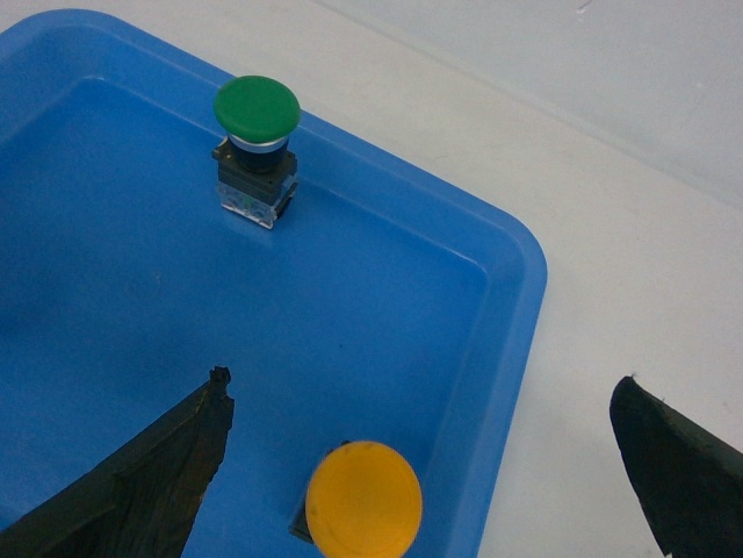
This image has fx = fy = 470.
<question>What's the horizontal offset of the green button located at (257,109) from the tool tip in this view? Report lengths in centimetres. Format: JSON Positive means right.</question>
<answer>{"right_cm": -6.6}</answer>
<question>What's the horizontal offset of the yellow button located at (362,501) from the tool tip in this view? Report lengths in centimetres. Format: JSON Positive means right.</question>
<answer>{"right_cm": -1.5}</answer>
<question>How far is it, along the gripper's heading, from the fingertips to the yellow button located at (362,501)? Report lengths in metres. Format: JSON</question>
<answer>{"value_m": 0.019}</answer>
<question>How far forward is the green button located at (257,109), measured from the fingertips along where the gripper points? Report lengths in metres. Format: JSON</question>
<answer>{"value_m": 0.142}</answer>
